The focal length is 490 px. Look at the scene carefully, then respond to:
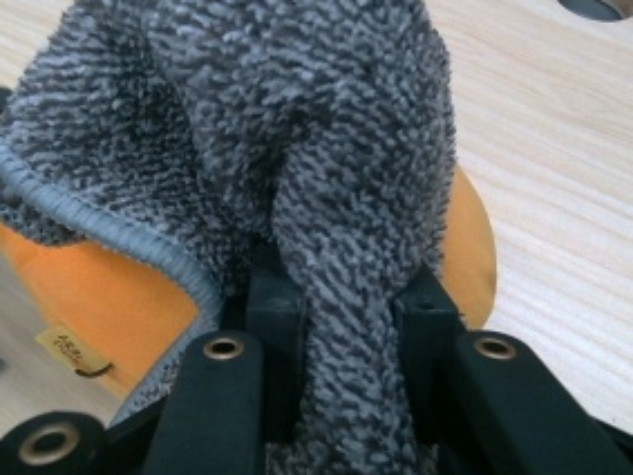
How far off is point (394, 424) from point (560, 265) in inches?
6.48

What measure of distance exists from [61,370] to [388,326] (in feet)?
0.51

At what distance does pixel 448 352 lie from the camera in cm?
7.6

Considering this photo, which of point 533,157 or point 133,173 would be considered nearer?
point 133,173

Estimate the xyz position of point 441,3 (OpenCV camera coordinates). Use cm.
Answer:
(7.3, -13.8, 29.0)

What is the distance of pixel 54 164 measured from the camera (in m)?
0.09

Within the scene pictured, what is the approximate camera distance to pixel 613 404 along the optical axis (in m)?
0.18

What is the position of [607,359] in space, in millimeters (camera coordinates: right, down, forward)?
(110, 47, 191)

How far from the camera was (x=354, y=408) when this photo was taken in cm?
7.3

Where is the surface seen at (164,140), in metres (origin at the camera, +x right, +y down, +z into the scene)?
(-0.028, -0.018, 0.089)

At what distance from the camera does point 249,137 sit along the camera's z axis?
79mm

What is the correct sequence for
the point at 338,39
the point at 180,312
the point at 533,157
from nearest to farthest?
1. the point at 338,39
2. the point at 180,312
3. the point at 533,157

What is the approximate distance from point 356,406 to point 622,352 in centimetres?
16.4

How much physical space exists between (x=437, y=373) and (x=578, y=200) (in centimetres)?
18.2

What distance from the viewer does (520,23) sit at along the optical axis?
0.28 meters

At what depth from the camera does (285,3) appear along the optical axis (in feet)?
0.24

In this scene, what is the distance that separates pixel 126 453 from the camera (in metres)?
0.06

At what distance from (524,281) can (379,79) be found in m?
0.16

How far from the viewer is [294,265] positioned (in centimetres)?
8.2

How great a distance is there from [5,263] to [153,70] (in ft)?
0.55

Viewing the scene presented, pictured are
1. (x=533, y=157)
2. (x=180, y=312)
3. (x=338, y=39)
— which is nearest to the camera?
(x=338, y=39)

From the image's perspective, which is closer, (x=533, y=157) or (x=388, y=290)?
(x=388, y=290)
